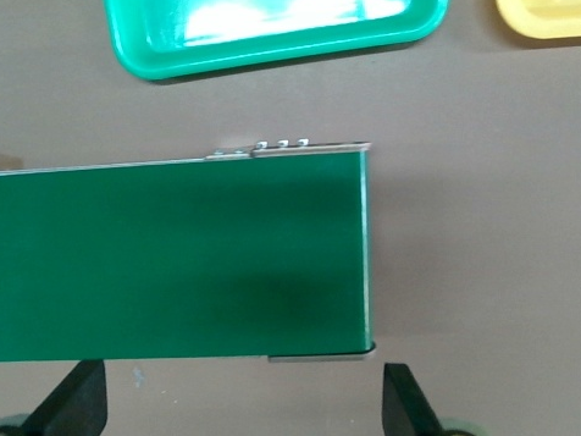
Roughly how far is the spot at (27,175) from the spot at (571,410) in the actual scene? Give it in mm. 502 millimetres
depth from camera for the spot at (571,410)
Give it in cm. 43.8 centimetres
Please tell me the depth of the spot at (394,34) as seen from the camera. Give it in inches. 13.6 inches
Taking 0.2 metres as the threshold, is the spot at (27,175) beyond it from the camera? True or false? True
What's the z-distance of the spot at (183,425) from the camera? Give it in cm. 45.9 centimetres
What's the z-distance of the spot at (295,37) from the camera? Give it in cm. 35.9 centimetres
